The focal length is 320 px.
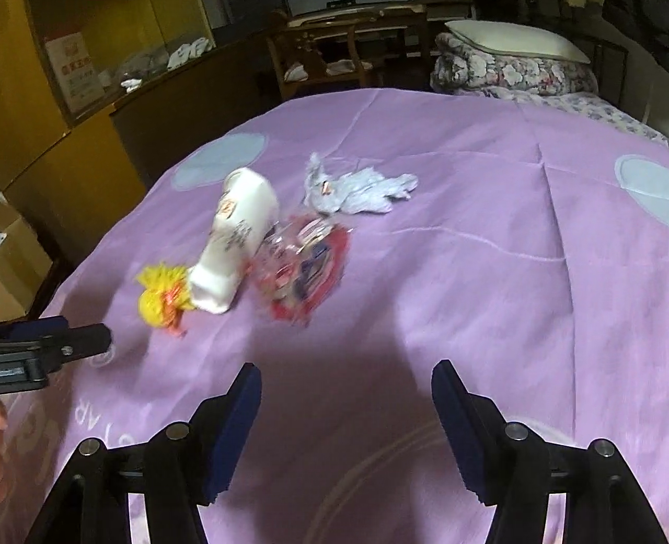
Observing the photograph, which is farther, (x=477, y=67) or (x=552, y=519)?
(x=477, y=67)

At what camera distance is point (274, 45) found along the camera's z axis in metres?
1.183

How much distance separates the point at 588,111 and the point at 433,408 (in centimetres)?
147.4

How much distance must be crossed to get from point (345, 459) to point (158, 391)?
13.8 cm

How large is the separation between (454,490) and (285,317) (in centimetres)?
14.5

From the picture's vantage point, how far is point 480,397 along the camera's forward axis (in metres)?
0.083

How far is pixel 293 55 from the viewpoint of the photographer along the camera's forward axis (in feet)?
3.954

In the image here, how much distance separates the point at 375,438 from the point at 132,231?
1.222ft

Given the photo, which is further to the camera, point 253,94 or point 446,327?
point 253,94

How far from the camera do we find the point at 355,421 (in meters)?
0.152

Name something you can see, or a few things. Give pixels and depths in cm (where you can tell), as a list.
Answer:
- wooden chair (325,55)
- crumpled white tissue (362,193): 25.1 cm

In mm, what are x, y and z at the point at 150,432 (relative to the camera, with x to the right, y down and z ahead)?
(-122, 103, 167)

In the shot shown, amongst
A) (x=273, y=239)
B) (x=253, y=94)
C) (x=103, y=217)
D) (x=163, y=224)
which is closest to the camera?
(x=273, y=239)

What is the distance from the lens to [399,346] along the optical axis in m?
0.176

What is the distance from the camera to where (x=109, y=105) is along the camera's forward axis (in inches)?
18.31

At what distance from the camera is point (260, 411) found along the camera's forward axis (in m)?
0.167

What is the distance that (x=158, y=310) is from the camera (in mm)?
208

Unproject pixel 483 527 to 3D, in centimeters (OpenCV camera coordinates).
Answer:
(6.6, 11.5, 9.9)
